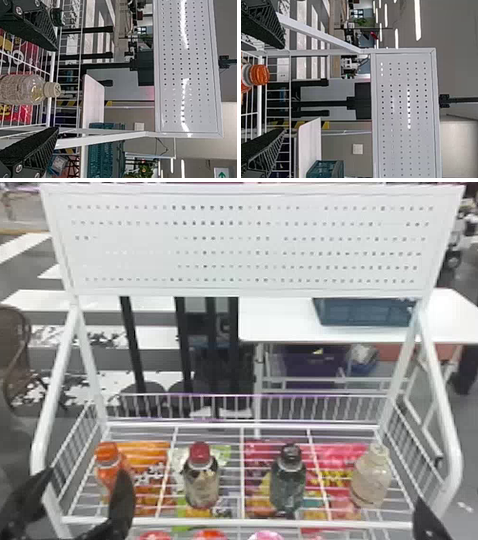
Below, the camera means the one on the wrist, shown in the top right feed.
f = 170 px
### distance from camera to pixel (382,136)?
47.6 centimetres.

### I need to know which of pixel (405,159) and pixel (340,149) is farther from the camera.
Pixel (340,149).

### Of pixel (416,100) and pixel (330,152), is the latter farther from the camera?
Yep.

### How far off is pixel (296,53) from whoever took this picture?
48.3 centimetres.

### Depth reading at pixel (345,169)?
206.7 centimetres.

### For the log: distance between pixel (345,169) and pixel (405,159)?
181.9 centimetres.

